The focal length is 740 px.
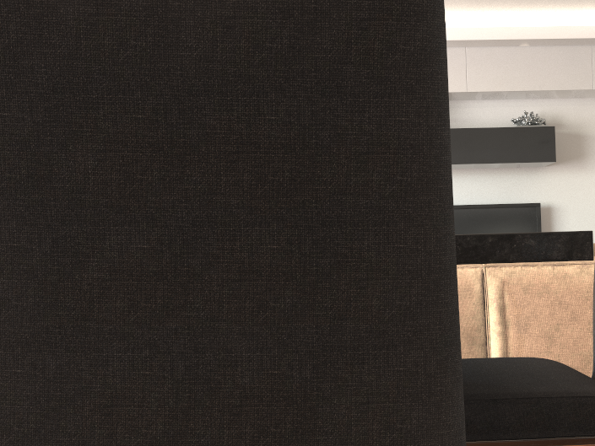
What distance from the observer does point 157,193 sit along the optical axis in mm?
560

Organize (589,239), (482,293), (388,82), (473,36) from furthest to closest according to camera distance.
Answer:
1. (473,36)
2. (482,293)
3. (589,239)
4. (388,82)

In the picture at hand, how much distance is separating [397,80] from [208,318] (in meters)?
0.23

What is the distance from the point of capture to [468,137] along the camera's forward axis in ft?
21.2

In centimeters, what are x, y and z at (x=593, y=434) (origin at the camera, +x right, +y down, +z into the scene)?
(51, 36, 122)

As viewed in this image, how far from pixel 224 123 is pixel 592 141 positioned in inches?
271

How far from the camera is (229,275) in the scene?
565mm

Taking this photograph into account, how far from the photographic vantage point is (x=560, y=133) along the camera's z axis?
679 cm

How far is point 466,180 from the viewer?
6829 mm

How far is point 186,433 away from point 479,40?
6.18 meters

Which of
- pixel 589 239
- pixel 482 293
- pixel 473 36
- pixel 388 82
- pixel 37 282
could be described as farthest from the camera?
pixel 473 36

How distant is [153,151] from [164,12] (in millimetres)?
99

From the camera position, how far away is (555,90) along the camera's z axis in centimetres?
644

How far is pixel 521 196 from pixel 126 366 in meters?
6.61

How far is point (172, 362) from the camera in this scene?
22.6 inches

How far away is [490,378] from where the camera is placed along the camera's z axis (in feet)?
4.53

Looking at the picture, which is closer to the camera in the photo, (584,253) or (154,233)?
(154,233)

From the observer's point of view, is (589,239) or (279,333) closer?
(279,333)

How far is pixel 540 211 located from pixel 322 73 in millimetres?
6486

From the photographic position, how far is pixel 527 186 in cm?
679

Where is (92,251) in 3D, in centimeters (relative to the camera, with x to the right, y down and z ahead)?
(-15, 2, 57)

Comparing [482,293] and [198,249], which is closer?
[198,249]

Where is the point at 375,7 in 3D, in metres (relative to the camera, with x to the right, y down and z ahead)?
(0.06, -0.15, 0.53)
